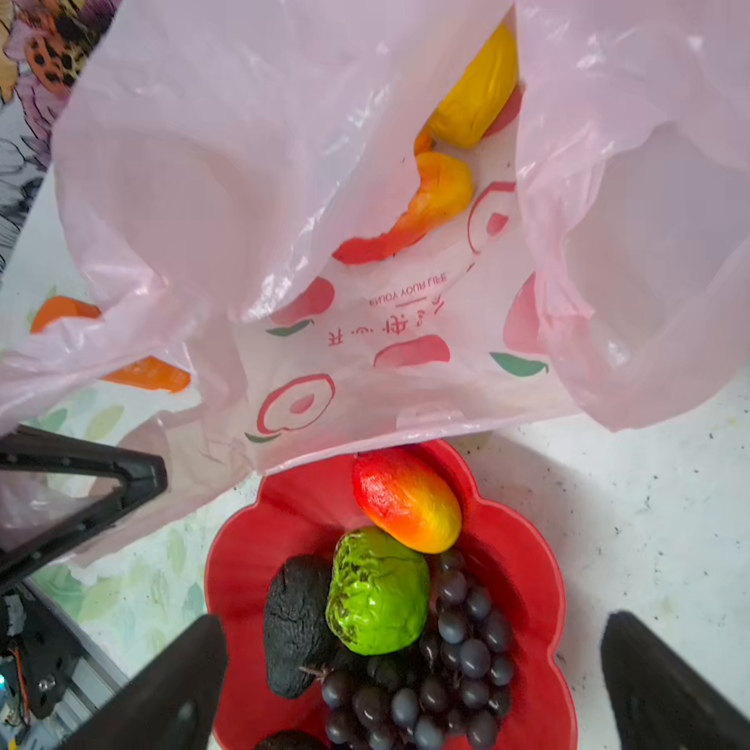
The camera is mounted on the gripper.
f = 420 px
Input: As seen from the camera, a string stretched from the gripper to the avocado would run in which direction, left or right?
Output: left
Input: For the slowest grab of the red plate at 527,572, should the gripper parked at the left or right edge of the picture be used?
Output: left
